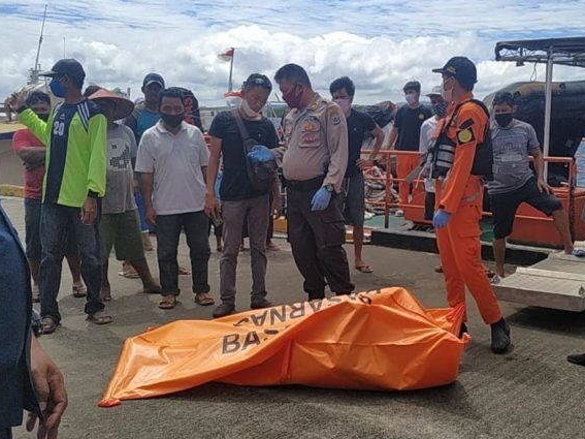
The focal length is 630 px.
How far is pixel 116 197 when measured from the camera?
597 cm

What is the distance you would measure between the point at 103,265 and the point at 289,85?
2.61 meters

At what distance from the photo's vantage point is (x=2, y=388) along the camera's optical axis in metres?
1.39

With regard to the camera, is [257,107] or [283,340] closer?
[283,340]

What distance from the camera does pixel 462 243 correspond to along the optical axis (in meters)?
4.25

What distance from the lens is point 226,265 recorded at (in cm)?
554

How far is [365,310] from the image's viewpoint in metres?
3.58

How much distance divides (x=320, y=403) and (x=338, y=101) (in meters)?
4.02

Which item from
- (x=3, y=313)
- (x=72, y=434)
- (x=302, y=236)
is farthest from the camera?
(x=302, y=236)

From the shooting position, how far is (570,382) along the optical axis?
12.3ft

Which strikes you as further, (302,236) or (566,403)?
(302,236)

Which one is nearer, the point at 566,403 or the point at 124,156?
the point at 566,403

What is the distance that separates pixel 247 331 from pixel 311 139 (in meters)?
1.77

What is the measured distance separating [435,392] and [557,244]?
457cm

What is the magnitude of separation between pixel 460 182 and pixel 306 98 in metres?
1.54

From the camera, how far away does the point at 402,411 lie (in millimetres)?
3391

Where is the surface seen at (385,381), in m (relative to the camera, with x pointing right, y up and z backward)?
(0.53, -0.91, -3.52)

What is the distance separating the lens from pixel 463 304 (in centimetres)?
413

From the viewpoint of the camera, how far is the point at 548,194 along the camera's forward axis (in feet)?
20.6

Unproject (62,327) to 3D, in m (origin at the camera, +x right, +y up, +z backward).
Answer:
(-1.81, -0.86, -5.32)

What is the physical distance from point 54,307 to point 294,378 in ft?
8.10

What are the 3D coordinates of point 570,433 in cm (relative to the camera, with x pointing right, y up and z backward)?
(142, -109, -309)

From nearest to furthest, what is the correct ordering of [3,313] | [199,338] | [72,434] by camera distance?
[3,313] → [72,434] → [199,338]
